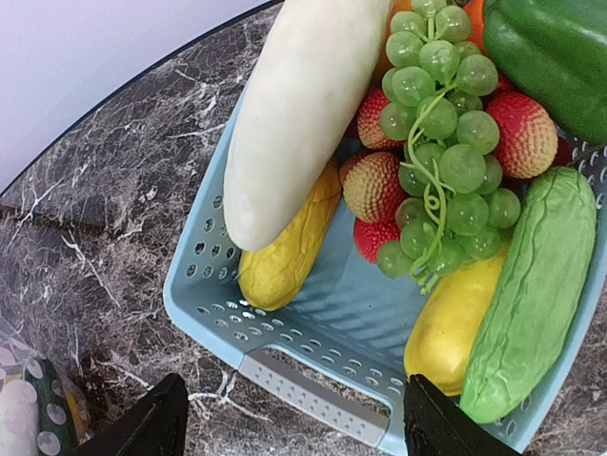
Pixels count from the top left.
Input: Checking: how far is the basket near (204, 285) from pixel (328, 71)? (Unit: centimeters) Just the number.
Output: 14.8
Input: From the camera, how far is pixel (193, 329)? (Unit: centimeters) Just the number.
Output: 16.7
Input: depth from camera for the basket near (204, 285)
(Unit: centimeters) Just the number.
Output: 20.3
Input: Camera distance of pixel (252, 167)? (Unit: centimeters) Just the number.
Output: 15.1
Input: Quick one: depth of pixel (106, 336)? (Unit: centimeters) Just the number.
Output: 30.6
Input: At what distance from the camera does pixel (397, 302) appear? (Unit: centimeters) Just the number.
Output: 20.9
